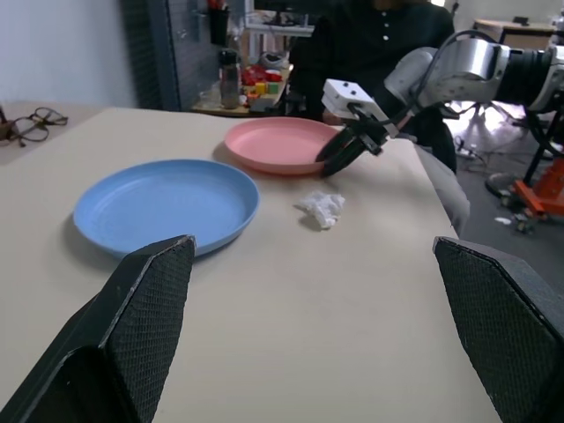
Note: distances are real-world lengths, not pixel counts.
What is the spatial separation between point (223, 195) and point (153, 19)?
35.13 inches

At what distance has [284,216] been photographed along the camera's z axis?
396 mm

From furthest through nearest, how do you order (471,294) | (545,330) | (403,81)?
1. (403,81)
2. (471,294)
3. (545,330)

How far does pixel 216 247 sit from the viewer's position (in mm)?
321

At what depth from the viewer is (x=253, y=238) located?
358 millimetres

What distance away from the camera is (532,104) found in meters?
0.39

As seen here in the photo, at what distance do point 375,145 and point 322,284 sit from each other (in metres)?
0.21

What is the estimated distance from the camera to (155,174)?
1.431ft

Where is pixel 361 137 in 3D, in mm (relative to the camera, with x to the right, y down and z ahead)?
(95, -94, 431)

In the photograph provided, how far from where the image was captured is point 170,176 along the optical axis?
440 millimetres

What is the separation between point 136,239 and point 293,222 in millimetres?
164

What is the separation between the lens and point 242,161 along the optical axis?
0.48 meters

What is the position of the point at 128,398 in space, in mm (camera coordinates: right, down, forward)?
(-29, 34, 62)

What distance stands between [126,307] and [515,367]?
76 mm

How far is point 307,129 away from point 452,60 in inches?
10.56

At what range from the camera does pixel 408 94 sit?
418 mm

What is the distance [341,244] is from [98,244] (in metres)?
0.23

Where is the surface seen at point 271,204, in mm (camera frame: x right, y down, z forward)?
(-15, -10, 414)

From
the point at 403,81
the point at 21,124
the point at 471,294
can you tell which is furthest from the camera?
the point at 21,124

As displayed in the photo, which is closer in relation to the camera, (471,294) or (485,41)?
(471,294)

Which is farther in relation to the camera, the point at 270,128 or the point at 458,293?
the point at 270,128

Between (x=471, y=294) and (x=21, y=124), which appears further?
(x=21, y=124)

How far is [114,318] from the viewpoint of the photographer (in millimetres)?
61
